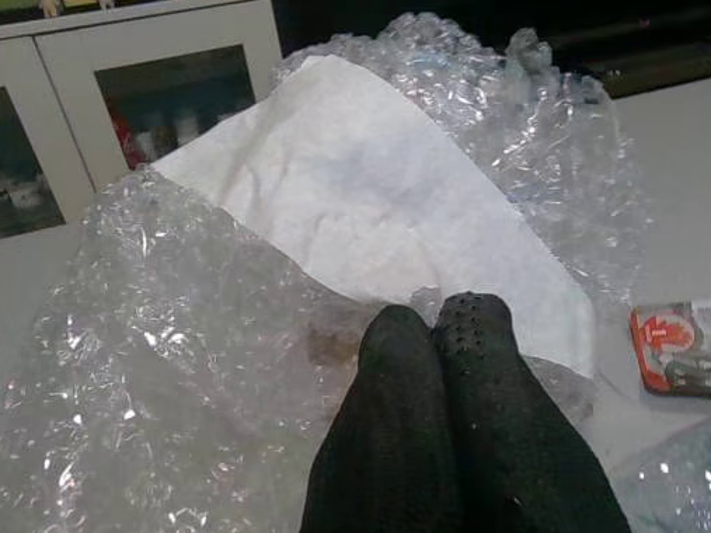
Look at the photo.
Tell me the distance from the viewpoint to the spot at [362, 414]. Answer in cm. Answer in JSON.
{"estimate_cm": 6.7}
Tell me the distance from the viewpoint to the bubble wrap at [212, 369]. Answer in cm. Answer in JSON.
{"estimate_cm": 11.4}
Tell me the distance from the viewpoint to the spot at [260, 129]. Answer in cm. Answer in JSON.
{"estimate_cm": 12.1}
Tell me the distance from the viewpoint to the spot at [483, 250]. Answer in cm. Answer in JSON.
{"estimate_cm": 11.7}
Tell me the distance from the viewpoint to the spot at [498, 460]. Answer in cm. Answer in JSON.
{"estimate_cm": 6.0}
